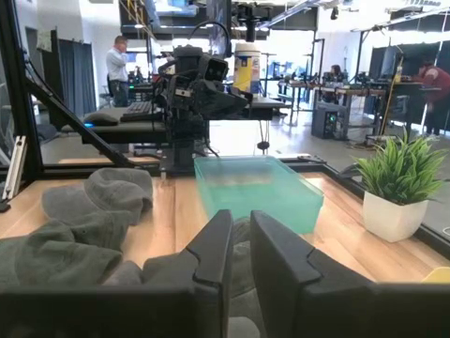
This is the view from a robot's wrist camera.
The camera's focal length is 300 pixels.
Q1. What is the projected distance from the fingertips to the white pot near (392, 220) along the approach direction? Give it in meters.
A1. 0.310 meters

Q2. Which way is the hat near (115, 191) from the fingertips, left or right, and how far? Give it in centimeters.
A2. 17.2 centimeters to the left

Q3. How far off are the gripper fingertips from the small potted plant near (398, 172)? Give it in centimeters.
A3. 42.7 centimeters

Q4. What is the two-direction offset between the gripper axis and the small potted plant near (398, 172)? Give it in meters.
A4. 0.261 meters to the right, 0.103 meters down

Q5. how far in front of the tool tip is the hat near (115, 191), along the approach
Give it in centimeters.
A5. 35.0 centimeters

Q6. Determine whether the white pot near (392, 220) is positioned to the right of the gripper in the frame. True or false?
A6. true

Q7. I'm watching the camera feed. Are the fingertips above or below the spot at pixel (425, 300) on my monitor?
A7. above

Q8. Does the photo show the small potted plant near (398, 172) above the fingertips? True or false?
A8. true

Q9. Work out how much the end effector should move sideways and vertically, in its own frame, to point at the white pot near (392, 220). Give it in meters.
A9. 0.259 meters to the right, 0.177 meters down

